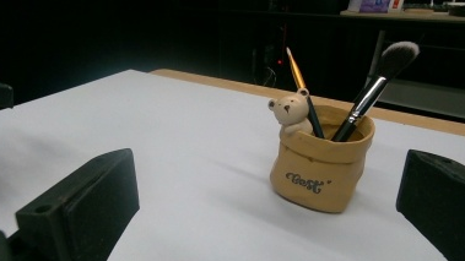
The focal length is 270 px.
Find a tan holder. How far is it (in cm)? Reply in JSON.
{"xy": [318, 168], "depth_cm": 21.6}
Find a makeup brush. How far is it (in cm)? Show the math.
Position in the image: (400, 53)
Opposite edges: (340, 126), (409, 42)
Span in pixels = √((409 − 340)² + (126 − 42)²) = 109 px
True span ≈ 8.6 cm
Depth = focal length × true span / span in pixels = 270 × 8.6 / 109 = 21.3 cm
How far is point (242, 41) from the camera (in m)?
1.57
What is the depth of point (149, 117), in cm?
42.7
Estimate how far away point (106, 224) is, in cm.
7.1
